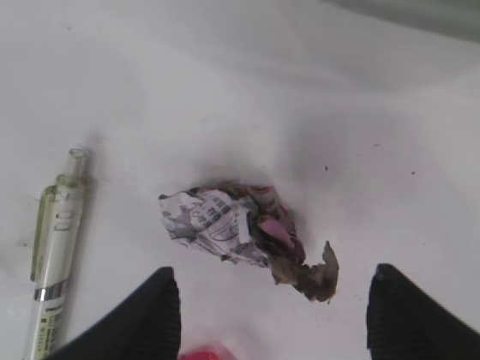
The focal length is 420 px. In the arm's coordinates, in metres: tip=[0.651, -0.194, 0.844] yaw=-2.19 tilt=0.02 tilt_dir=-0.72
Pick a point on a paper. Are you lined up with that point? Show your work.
Paper: at (261, 222)
Spot straight below the gripper: (270, 231)
Offset right in the image: about -0.003 m
Offset up in the image: about 0.003 m
Image right, in the arm's axes = (cos(yaw), sin(yaw)) = (cos(-2.19), sin(-2.19)) = (-0.580, -0.814)
Image up, in the arm's axes = (-sin(yaw), cos(yaw)) = (0.814, -0.580)
Move = offset right * image right + offset up * image up = -0.003 * (-0.580, -0.814) + 0.003 * (0.814, -0.580) = (0.004, 0.001) m
New position = tip + move = (0.651, -0.194) + (0.004, 0.001) = (0.655, -0.193) m
Length of the move = sqrt(0.004^2 + 0.001^2) = 0.004 m
Lined up (within 0.02 m)? 0.004 < 0.02, so yes
